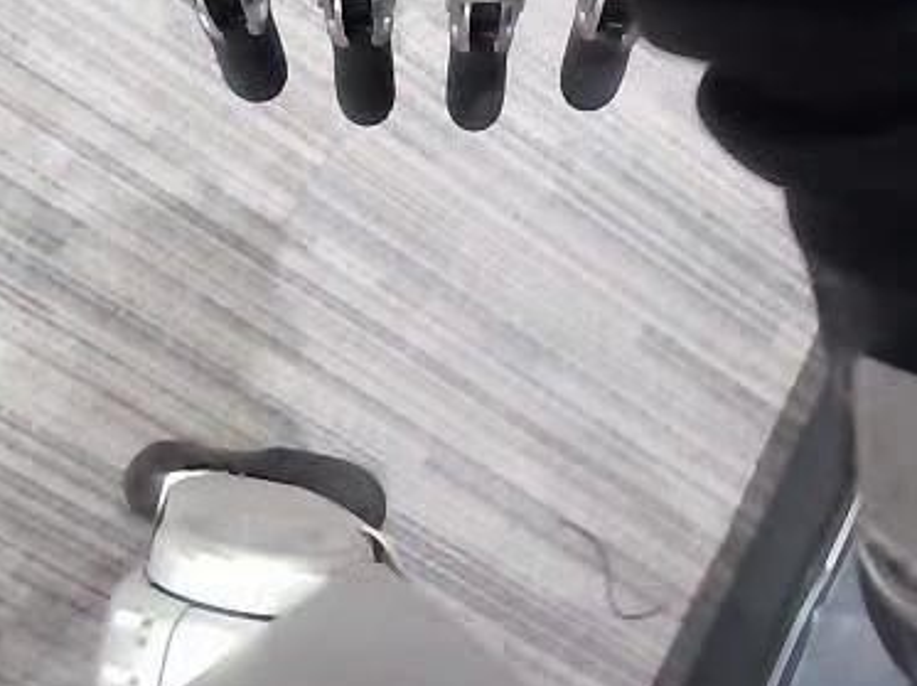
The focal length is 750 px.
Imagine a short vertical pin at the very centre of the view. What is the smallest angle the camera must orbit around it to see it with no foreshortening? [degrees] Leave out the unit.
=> 76
